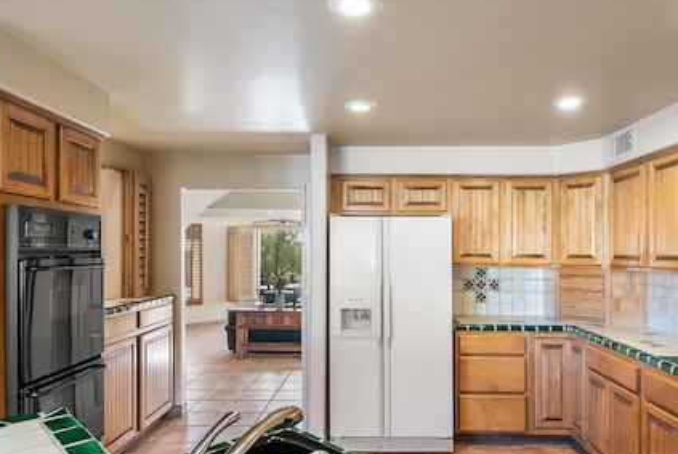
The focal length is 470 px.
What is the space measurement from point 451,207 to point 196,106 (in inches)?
80.9

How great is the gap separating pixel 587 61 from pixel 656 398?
1690 millimetres

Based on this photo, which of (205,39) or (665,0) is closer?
(665,0)

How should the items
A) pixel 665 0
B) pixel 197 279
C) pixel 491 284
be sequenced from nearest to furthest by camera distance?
1. pixel 665 0
2. pixel 491 284
3. pixel 197 279

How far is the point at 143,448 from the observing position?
3.55m

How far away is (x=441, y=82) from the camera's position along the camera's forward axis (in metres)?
2.44

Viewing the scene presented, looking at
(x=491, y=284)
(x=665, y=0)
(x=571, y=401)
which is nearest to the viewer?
(x=665, y=0)

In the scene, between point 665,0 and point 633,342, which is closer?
point 665,0

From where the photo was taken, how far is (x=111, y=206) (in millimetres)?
3902

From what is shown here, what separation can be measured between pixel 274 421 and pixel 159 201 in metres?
3.67

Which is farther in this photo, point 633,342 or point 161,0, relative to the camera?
point 633,342

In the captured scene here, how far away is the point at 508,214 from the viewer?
3.80 meters

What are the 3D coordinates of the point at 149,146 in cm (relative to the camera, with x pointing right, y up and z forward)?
(-156, 65, 411)

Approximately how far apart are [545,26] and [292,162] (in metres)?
2.75

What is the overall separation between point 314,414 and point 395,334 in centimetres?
83

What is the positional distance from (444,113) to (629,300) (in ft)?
6.62

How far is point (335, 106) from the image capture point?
2.90 meters

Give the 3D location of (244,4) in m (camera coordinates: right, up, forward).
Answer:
(-0.32, 0.77, 1.73)

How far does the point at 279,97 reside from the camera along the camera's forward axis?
274 centimetres

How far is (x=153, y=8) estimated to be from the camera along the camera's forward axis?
1.79 metres

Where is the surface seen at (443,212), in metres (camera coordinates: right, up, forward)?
(0.86, 0.11, 3.83)

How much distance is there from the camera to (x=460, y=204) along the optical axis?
384cm

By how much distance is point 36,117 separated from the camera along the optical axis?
225 cm
